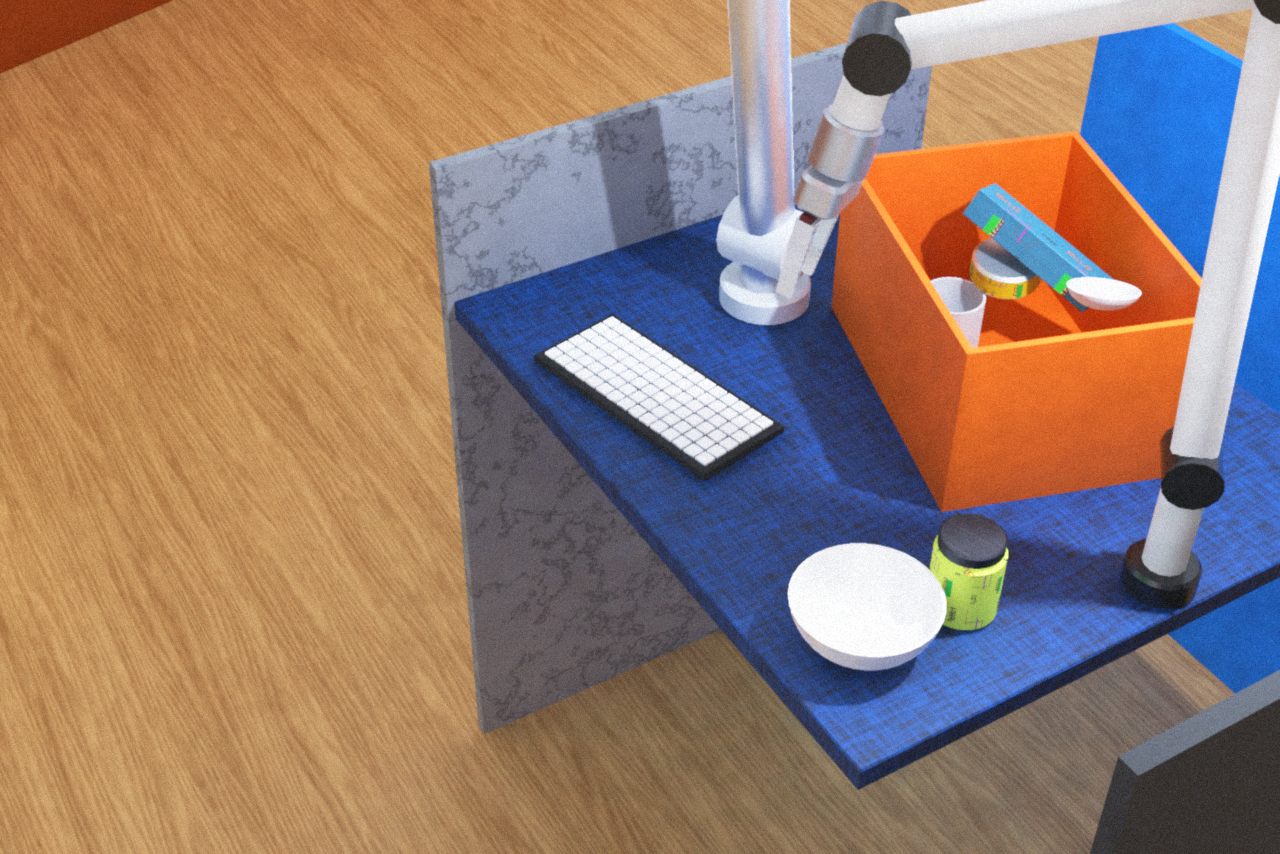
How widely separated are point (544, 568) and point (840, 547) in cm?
90.0

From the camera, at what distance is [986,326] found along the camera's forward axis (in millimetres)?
2113

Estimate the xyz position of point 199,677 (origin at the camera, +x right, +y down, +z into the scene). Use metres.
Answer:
(-0.738, 0.420, 2.789)

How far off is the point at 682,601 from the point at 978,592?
1.143 m

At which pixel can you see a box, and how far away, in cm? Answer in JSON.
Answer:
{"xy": [1031, 240], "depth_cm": 196.1}

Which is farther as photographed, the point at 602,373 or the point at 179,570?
the point at 179,570

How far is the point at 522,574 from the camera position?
252.6 cm

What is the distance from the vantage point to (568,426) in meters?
1.962

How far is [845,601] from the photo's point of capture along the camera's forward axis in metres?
1.732

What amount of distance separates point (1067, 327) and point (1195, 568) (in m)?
0.468

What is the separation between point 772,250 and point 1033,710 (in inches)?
42.90

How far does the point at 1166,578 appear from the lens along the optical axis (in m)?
1.722

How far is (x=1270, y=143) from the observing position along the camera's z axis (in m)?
1.404

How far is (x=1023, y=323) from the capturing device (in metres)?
2.118

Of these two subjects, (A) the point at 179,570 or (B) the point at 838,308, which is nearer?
(B) the point at 838,308

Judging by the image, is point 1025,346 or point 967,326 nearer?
point 1025,346

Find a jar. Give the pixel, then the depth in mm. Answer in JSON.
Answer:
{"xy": [970, 569], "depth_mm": 1656}

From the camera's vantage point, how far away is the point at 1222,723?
3.961 feet

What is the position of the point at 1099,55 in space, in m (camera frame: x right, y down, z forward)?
(0.707, -0.571, 2.560)
